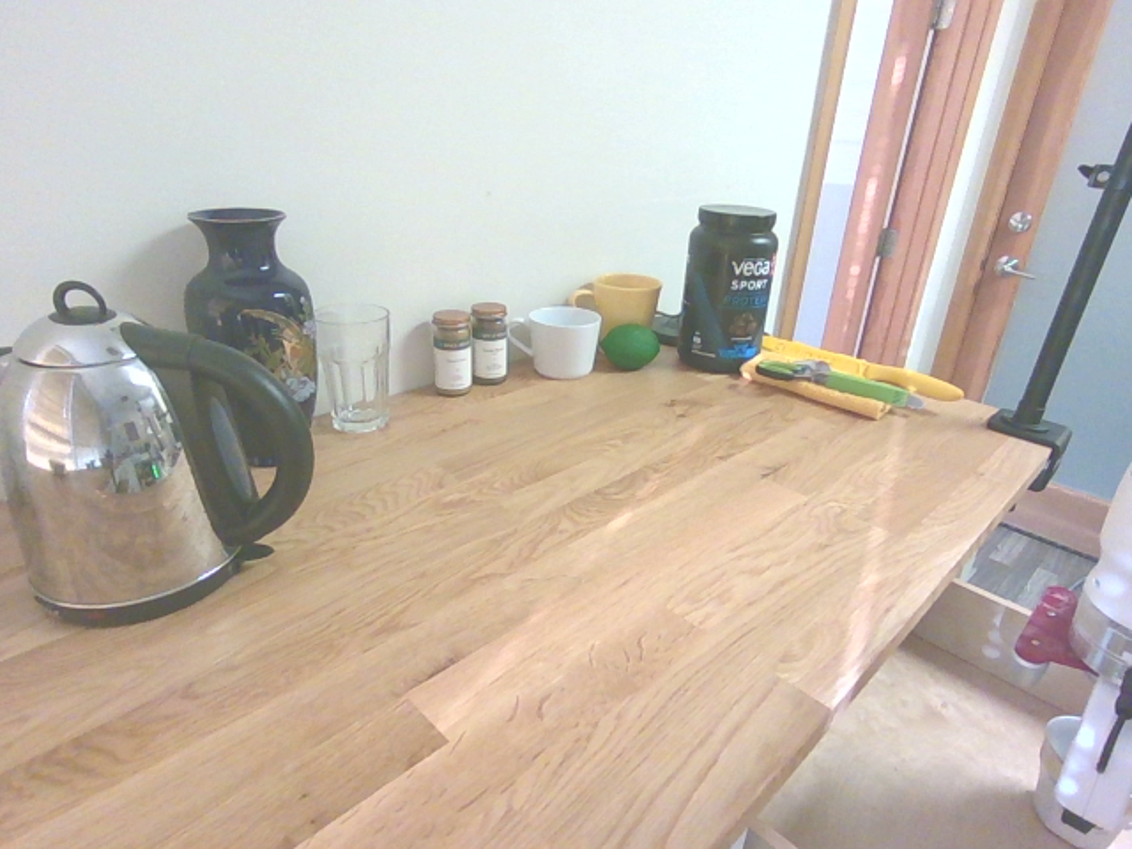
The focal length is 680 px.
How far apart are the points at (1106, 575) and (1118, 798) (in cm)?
14.0
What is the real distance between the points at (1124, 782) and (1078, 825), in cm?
16.7
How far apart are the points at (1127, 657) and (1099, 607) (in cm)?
3.3
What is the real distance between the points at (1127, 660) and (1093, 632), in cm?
2.4
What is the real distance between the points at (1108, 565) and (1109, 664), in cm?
6.9
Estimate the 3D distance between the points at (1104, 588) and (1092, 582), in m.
0.02
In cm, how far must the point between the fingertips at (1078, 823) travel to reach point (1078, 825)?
1.1
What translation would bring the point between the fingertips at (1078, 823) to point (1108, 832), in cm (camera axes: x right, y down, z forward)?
-6.8, -6.2, -11.6
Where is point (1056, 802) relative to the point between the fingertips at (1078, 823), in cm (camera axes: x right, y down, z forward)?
-8.7, -7.1, -9.7
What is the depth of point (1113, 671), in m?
0.47
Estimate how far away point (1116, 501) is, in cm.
45.5
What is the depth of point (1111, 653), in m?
0.46
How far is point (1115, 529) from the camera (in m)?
0.45
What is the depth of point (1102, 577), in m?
0.47
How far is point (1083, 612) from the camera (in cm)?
48.6
